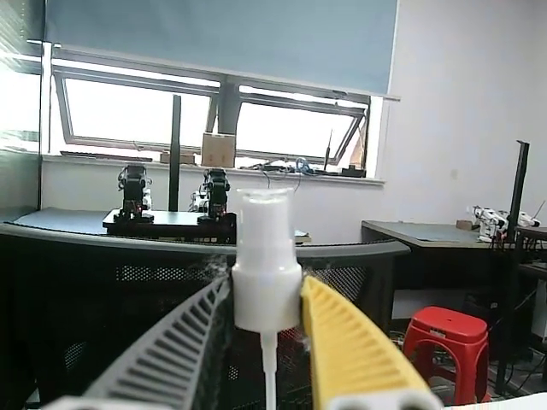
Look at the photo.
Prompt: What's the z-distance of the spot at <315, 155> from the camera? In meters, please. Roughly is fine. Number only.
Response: 2.1

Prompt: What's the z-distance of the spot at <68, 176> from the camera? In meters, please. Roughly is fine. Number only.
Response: 1.8

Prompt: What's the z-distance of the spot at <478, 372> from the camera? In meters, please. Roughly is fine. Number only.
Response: 1.4

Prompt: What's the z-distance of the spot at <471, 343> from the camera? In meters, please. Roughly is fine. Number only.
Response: 1.4

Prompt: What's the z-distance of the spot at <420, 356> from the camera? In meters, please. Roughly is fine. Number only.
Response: 1.5

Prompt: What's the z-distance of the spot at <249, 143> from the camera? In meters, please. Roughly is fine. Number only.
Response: 2.0

